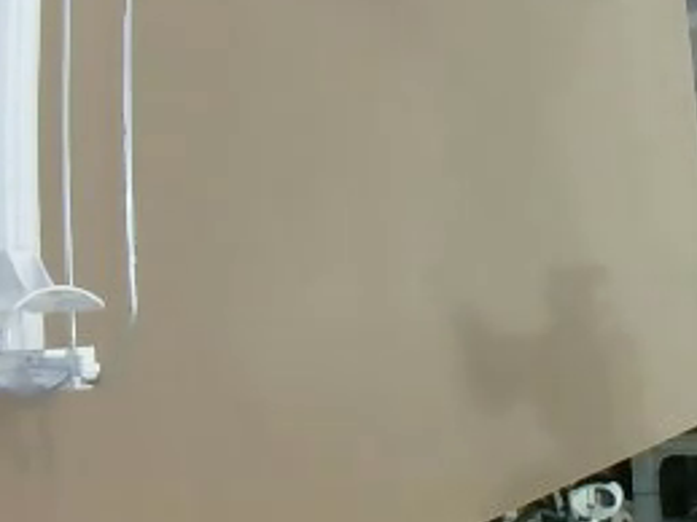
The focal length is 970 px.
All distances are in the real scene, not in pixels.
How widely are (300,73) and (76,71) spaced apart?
17.1cm

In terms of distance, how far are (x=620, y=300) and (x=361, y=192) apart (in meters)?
0.408

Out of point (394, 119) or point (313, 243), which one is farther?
point (394, 119)

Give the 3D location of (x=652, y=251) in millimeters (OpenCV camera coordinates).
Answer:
(329, -12, 1018)

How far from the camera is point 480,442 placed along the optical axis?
73.4 cm

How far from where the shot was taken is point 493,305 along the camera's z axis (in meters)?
0.766

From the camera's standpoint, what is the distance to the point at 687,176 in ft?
3.662

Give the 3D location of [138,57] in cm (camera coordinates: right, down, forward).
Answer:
(-11.5, -11.0, 51.4)

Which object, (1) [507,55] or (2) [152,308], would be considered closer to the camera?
(2) [152,308]

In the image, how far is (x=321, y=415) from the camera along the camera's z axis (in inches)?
23.80

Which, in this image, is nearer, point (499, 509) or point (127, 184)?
point (127, 184)

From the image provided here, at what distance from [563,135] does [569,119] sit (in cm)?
2.0

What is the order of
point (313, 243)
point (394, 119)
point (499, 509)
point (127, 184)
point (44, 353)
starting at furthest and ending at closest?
point (499, 509), point (394, 119), point (313, 243), point (127, 184), point (44, 353)

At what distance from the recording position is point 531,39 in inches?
33.11

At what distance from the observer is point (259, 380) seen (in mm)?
565

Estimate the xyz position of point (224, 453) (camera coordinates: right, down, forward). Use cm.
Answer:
(-7.1, 10.8, 54.0)

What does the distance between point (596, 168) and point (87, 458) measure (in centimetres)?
61.7

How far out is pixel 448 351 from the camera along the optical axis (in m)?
0.714

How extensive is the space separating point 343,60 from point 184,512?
1.020 feet

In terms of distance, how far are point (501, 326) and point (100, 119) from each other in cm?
39.8

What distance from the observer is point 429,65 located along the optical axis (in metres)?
0.720

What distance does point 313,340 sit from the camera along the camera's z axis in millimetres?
604

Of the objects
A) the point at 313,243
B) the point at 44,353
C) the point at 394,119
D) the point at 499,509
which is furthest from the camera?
the point at 499,509
